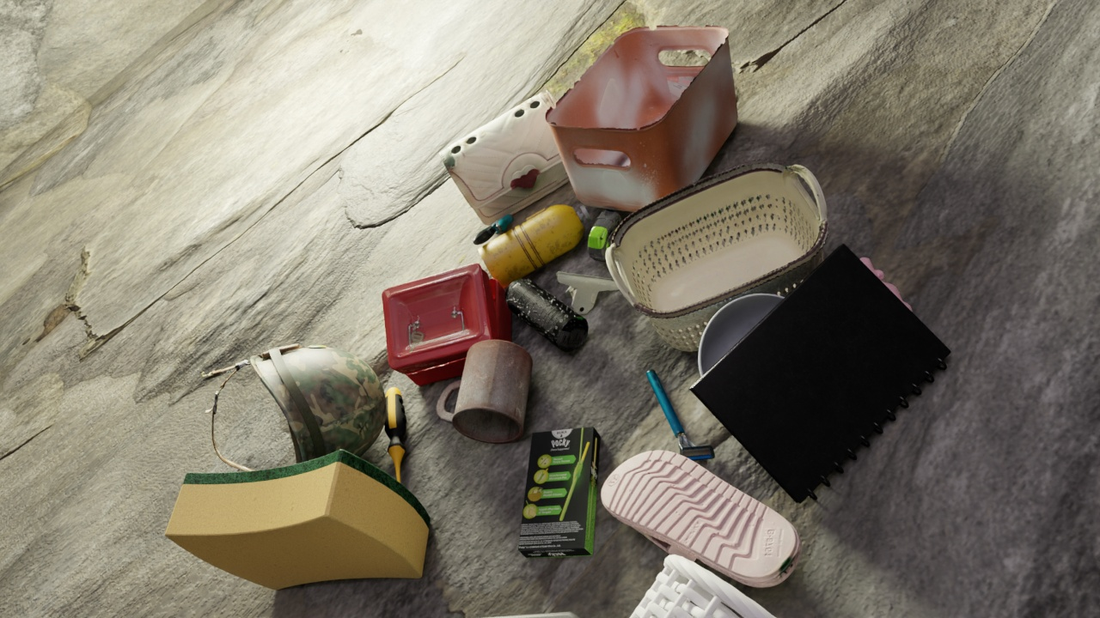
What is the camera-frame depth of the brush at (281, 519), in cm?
92.3
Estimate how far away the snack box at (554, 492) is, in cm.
91.8
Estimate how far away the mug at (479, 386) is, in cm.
100.7
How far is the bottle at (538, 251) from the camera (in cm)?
114.7
